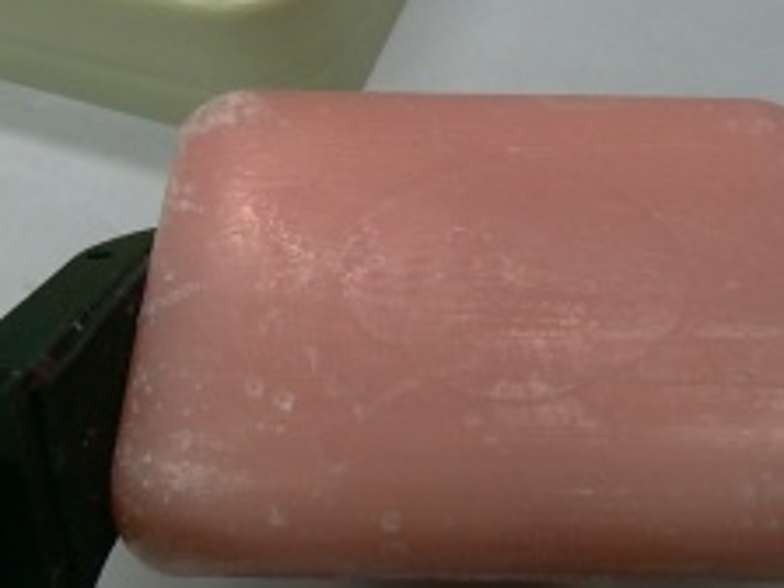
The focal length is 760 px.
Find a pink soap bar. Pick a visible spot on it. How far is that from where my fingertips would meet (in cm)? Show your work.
Where the fingertips would meet: at (486, 289), depth ≈ 11.2 cm
Pink soap bar: at (512, 358), depth ≈ 6.9 cm
Ahead = object depth - fingertip depth = 6.9 - 11.2 = -4.3 cm
Right of the fingertips ≈ -0.1 cm
Down from the fingertips ≈ 0.4 cm
Straight-line distance = √(ahead² + right² + down²) = √((-4.3)² + (-0.1)² + 0.4²) = 4.3 cm
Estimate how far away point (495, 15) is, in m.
0.17
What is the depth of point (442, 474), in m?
0.06
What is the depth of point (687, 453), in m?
0.07
